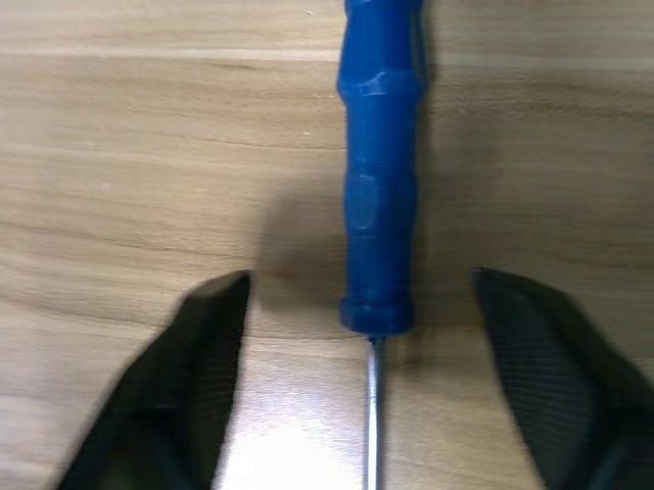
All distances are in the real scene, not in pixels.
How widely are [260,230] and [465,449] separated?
78mm

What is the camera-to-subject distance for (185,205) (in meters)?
0.11

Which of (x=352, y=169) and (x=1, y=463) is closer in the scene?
(x=352, y=169)

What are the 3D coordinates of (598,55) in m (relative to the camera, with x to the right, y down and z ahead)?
(0.068, -0.048, 0.098)

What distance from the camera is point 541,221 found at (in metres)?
0.10

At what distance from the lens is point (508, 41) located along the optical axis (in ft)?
0.33

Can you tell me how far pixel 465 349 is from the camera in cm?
10.2

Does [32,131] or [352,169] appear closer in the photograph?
[352,169]

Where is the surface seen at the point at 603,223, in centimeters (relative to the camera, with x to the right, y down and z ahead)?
(6.8, -0.6, 9.8)

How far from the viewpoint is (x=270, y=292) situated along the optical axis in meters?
0.11

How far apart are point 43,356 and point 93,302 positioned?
0.03 m

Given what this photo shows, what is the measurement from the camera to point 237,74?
0.366 ft

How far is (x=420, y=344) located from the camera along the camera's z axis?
0.340 feet

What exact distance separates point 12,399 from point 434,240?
0.449 feet

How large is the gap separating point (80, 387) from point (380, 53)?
0.13 metres

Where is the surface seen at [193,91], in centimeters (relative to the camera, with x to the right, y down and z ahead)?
(-3.8, -4.5, 11.4)

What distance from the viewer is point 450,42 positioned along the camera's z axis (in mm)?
102

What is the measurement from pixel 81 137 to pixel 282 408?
0.328 feet

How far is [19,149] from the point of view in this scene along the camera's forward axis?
12.3cm

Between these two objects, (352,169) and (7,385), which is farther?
(7,385)

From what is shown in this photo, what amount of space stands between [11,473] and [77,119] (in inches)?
4.41
